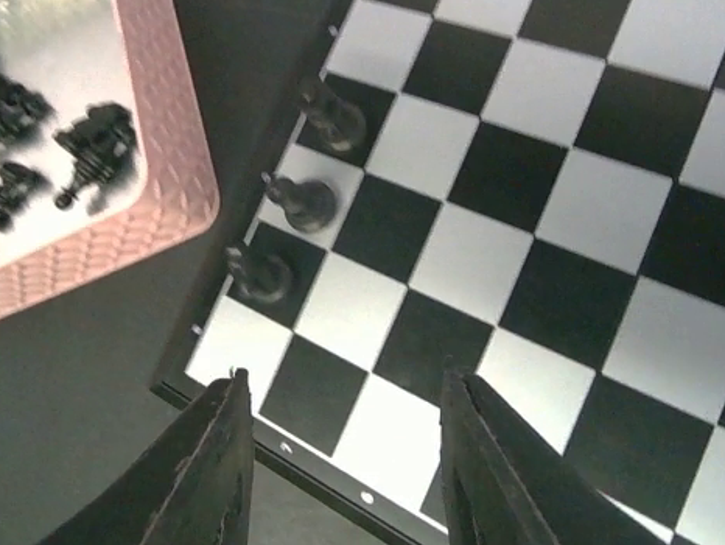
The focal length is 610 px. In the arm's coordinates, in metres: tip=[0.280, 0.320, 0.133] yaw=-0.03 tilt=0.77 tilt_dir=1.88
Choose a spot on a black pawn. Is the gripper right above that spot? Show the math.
Black pawn: at (308, 203)
Where the gripper would land: (450, 386)
Gap right in the picture: about -0.044 m
Gap up in the picture: about 0.062 m
Picture right, in the arm's axes = (cos(yaw), sin(yaw)) = (cos(-0.03), sin(-0.03)) = (1.000, -0.030)
Picture up, in the arm's axes = (-sin(yaw), cos(yaw)) = (0.030, 1.000)
Move = gap right * picture right + gap up * picture up = -0.044 * (1.000, -0.030) + 0.062 * (0.030, 1.000) = (-0.042, 0.063) m
Target = tip + move = (0.280, 0.320) + (-0.042, 0.063) = (0.238, 0.383) m
Length of the move = sqrt((-0.042)^2 + 0.063^2) = 0.076 m
Lined up (within 0.02 m)? 0.076 >= 0.02, so no
